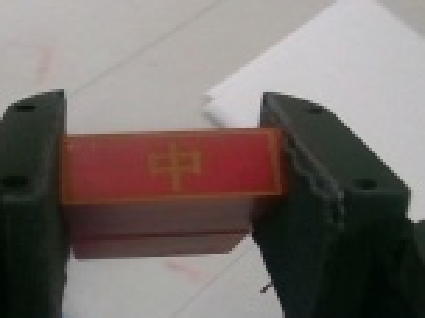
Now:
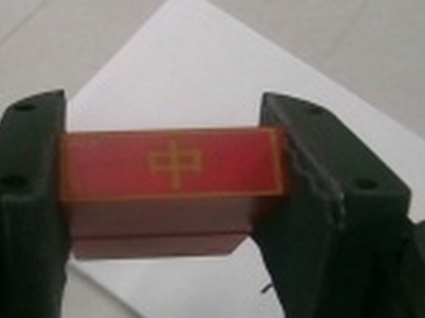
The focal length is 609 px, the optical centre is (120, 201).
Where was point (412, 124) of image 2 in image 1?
out of view
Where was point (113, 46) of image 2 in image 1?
[301, 21]
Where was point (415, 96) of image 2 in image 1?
out of view
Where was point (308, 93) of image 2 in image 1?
out of view
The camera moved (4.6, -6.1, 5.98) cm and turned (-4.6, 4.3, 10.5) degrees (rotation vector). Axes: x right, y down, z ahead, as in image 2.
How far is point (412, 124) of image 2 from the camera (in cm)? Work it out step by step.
Match in image 1: out of view, so can't triangulate
Estimated depth ~ 20.8 cm
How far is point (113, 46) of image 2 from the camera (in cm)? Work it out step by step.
Match in image 1: (301, 21)
Lens distortion: small
With the camera's turn undone = (301, 21) rotated by (4.6, -4.3, -10.5) degrees = (217, -56)
Disparity in x = 217 - 113 = 104 px
Pixels from centre = 217 - 120 = 97 px
Depth = (focal length * move right - pixels from centre * move ahead) / disparity = (609 * 4.6 - 97 * 5.98) / 104 = (2801.4 - 580.06) / 104 = 2221.34 / 104 = 21.4 cm
